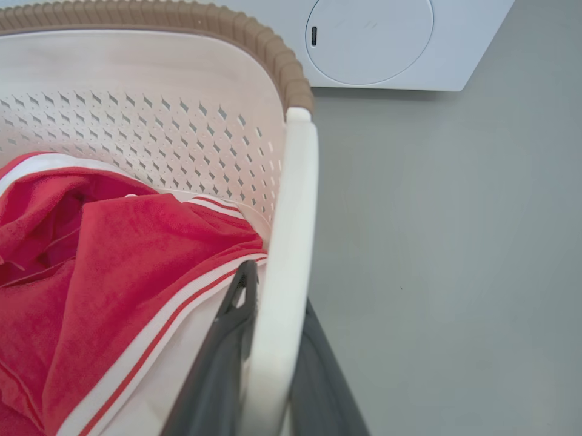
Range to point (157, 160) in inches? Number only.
7.6
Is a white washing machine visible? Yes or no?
Yes.
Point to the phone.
Not found.
